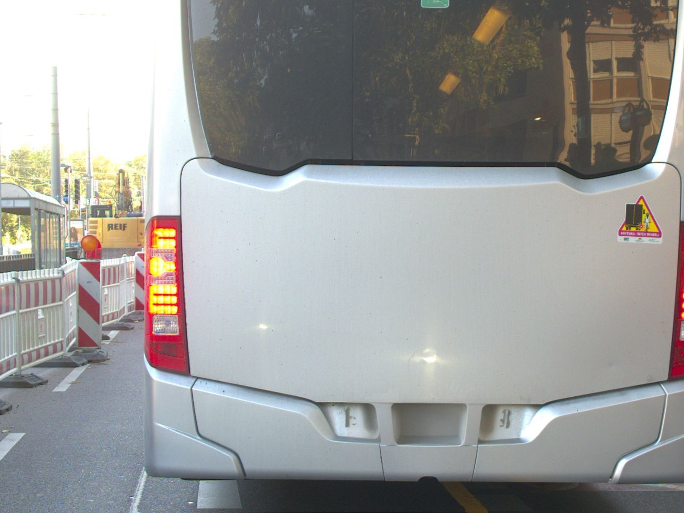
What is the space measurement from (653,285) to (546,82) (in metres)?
0.98

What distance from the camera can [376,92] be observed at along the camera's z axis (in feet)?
20.6

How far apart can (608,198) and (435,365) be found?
3.38ft

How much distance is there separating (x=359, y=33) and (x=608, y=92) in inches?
43.1

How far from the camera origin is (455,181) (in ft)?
20.5

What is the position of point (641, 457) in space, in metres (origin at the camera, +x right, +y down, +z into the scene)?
(1.28, 0.86, 6.27)

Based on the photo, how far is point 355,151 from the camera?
20.5ft

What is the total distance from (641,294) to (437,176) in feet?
3.31

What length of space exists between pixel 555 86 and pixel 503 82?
26 centimetres

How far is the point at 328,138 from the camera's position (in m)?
6.28

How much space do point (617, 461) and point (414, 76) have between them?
6.11ft

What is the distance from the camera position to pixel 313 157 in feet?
20.7

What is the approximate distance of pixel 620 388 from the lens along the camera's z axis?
6.28 metres

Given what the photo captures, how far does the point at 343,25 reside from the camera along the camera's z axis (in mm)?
6274

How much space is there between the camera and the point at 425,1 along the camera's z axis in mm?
6222

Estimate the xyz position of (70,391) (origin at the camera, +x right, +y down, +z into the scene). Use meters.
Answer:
(-2.58, 1.28, 13.95)

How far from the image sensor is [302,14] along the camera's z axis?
6285 millimetres

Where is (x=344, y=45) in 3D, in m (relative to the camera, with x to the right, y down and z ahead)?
(0.01, -0.90, 6.27)
